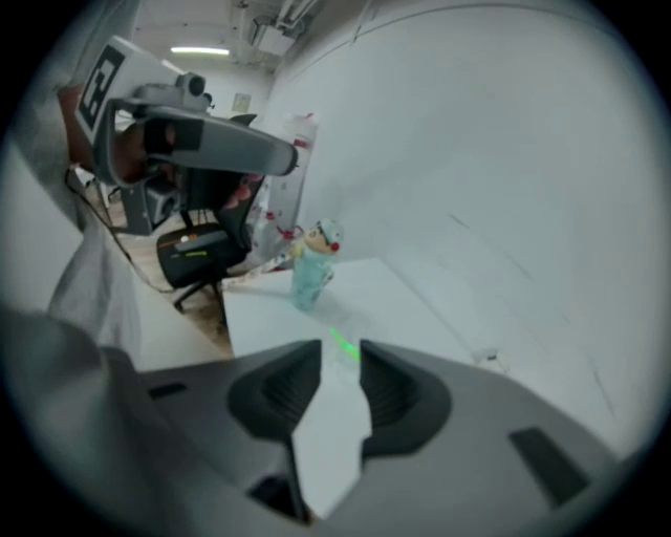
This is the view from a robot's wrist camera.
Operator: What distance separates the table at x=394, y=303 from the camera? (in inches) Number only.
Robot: 20.0
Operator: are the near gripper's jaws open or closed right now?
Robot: They're open, with a gap between the two black fingers.
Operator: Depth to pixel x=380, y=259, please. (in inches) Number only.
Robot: 27.6
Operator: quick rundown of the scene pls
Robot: It's a fisheye view over a white tabletop beside a white wall, with a light teal item with a cartoon-like top standing on the table. A second handheld gripper with a black and white marker is at the upper left. Behind it there's an office chair and a lit ceiling.
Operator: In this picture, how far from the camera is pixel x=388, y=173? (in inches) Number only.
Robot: 25.3
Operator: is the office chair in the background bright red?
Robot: No, the office chair is black.
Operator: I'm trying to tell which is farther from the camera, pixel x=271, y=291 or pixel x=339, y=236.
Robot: pixel x=271, y=291
